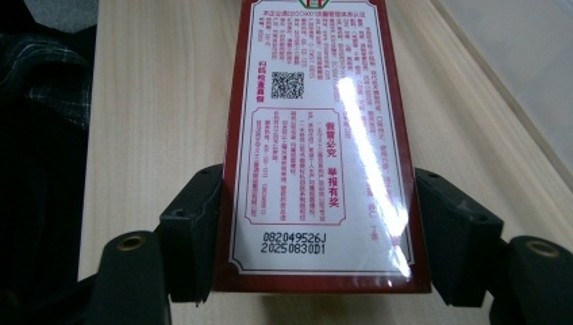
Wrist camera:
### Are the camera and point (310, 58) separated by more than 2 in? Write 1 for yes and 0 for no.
1

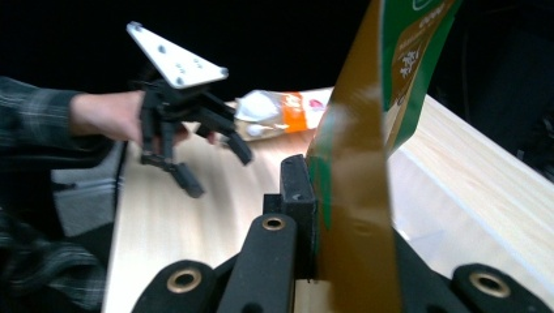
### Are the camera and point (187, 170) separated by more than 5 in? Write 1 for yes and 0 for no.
1

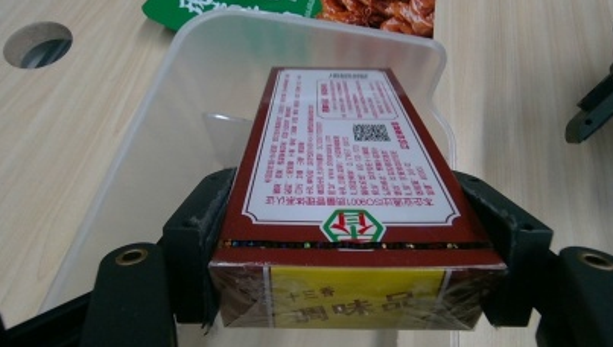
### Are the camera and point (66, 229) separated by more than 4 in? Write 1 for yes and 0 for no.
1

